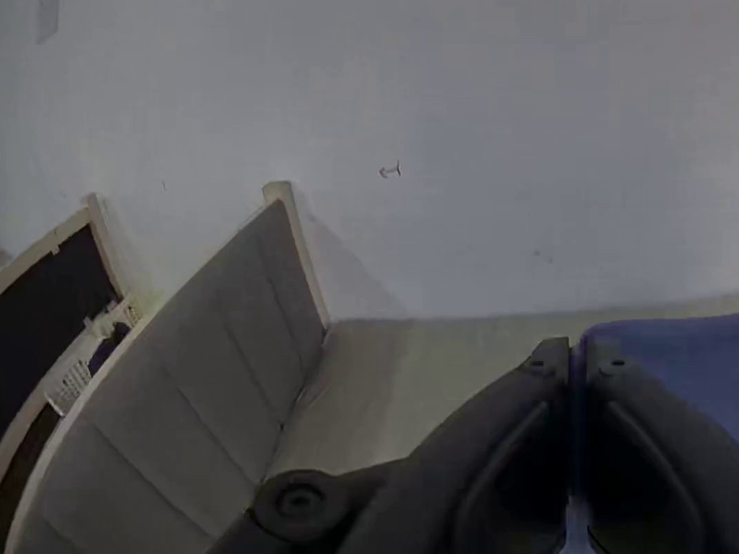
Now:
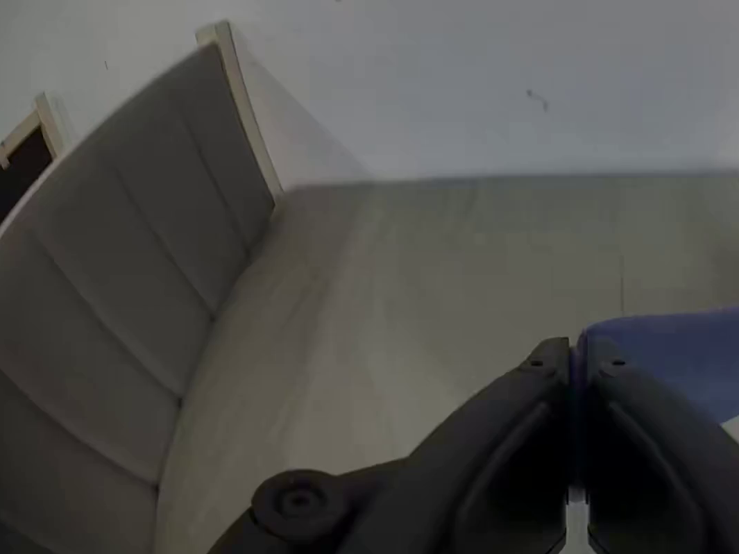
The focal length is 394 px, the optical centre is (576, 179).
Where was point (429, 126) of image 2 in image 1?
[458, 276]
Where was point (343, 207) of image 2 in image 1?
[388, 339]
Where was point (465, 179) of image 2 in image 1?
[488, 317]
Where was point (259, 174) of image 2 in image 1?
[313, 307]
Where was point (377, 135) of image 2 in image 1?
[415, 282]
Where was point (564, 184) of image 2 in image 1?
[568, 319]
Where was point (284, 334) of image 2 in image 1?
[352, 440]
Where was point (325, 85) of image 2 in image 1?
[372, 241]
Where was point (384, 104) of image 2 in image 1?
[422, 258]
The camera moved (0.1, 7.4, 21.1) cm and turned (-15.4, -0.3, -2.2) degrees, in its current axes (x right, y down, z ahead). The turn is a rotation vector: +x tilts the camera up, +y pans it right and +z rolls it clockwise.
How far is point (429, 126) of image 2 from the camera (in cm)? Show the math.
Same point in image 1: (458, 276)
Lens distortion: too large to triangulate
Estimated depth ≈ 71.4 cm
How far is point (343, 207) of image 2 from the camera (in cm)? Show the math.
Same point in image 1: (388, 339)
Lens distortion: too large to triangulate
Estimated depth ≈ 68.2 cm
